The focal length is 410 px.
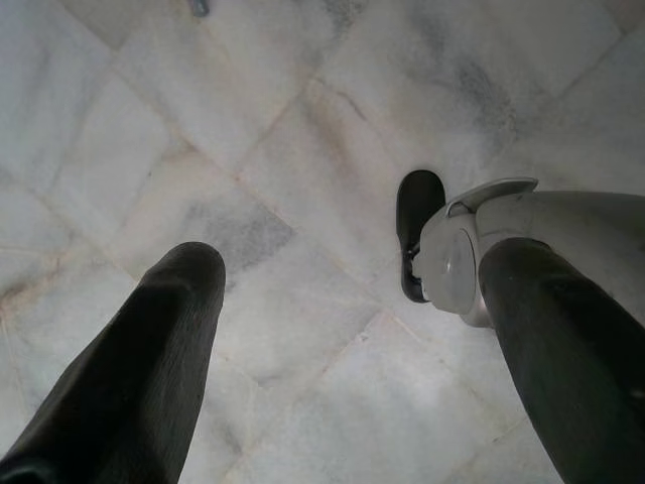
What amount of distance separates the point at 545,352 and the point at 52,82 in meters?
0.796

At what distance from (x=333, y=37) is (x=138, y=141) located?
0.339 metres

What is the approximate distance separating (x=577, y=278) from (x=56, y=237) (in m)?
0.788

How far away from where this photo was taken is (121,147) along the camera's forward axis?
647 millimetres

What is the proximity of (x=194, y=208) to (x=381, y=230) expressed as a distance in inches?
11.57

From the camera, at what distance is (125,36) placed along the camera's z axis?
62.3 cm

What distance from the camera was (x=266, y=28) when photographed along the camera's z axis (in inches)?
23.34

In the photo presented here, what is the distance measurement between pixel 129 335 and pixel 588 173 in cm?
63.8

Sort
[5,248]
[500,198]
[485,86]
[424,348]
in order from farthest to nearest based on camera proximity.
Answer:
[5,248] → [424,348] → [485,86] → [500,198]

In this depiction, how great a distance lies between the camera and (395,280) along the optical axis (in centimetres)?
61.0

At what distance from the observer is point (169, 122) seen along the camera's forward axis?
0.630 metres

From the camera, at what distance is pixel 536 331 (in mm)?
77

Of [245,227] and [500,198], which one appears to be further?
[245,227]

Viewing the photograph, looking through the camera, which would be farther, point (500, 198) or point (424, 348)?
point (424, 348)

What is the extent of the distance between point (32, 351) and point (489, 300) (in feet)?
2.822

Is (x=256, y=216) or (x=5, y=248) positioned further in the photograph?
(x=5, y=248)

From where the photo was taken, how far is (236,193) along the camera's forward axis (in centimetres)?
63.0

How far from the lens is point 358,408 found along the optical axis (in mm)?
645

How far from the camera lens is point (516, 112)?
0.558 meters

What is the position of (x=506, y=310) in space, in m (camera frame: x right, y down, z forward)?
(0.041, 0.015, 0.091)

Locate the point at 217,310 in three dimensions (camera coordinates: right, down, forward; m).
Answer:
(-0.026, 0.016, 0.097)

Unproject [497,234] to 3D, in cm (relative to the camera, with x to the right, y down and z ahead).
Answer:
(9.7, -0.4, 23.0)

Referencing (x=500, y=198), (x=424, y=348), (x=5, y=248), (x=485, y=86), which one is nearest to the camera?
(x=500, y=198)
